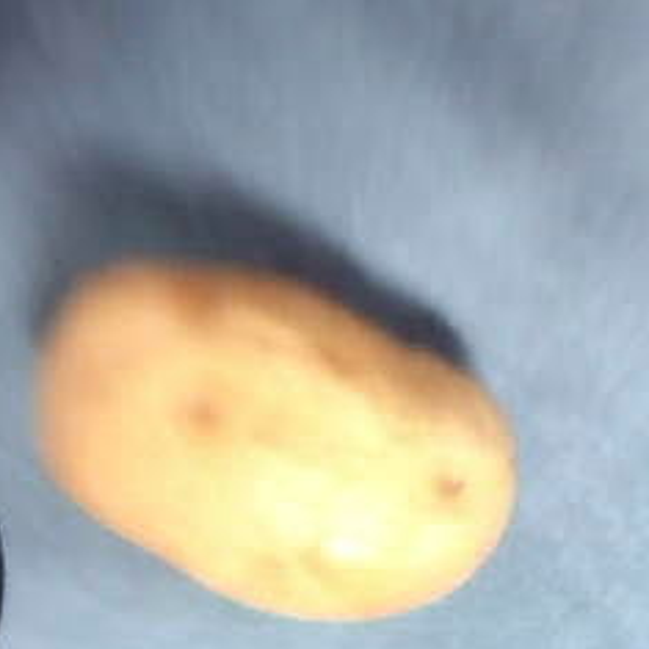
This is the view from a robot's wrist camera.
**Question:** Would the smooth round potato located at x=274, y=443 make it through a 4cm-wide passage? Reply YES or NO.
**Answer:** NO

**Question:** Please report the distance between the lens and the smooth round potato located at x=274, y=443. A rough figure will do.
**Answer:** Its depth is about 22cm.

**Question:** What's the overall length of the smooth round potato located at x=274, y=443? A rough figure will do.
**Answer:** Estimated 9cm.

